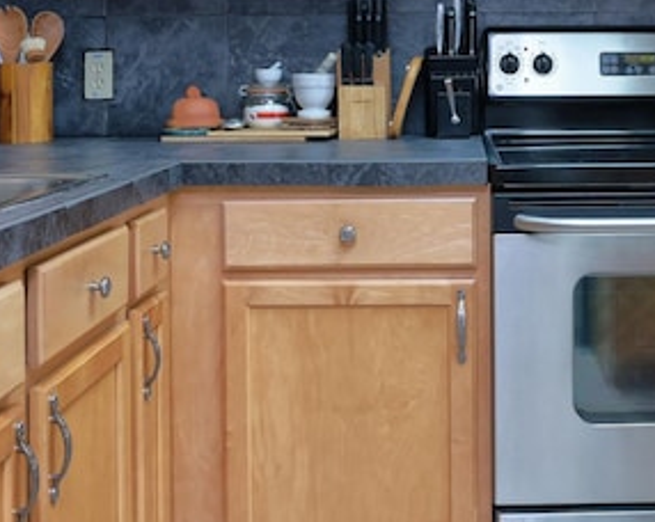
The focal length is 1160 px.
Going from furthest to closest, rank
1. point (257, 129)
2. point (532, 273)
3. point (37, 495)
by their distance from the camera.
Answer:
point (257, 129)
point (532, 273)
point (37, 495)

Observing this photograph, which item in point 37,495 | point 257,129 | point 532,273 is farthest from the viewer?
point 257,129

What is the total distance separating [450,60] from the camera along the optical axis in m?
2.51

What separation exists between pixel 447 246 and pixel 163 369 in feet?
1.77

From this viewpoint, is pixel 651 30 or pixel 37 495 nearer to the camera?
pixel 37 495

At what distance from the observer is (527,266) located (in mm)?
2022

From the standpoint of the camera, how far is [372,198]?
2.03 meters

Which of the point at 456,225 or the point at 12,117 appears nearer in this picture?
the point at 456,225

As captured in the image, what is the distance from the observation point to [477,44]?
8.57 feet

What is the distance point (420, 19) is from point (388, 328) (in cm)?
91

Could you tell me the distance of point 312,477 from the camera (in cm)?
210

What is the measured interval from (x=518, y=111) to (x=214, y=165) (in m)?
0.86

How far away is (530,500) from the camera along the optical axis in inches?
81.7

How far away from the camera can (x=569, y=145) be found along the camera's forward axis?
247 cm

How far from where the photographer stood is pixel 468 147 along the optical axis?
2300 millimetres

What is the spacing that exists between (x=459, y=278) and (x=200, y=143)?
2.19ft

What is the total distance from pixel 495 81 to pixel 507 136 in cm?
13

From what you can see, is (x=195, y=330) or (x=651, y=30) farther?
(x=651, y=30)

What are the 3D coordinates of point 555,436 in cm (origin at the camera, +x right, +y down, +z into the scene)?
(40, 31, 206)

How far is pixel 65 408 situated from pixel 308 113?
129cm

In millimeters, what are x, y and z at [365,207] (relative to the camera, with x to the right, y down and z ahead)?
(66, -94, 2027)

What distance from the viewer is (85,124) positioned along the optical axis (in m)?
2.69

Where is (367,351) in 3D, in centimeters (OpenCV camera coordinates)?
(7, 16, 207)
